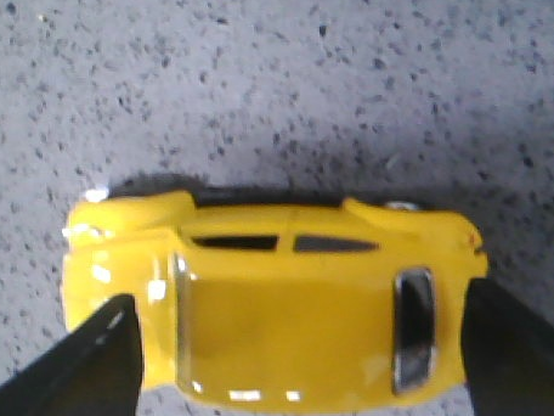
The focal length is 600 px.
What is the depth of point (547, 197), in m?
0.15
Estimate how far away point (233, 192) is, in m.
0.16
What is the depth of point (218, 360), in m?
0.12
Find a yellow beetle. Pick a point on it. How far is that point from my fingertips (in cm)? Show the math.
Where the fingertips would meet: at (311, 332), depth ≈ 11.7 cm
Yellow beetle: at (290, 309), depth ≈ 12.3 cm
Ahead = object depth - fingertip depth = 12.3 - 11.7 = 0.6 cm
Right of the fingertips ≈ -0.4 cm
Down from the fingertips ≈ -0.3 cm
Distance = √(ahead² + right² + down²) = √(0.6² + (-0.4)² + (-0.3)²) = 0.8 cm
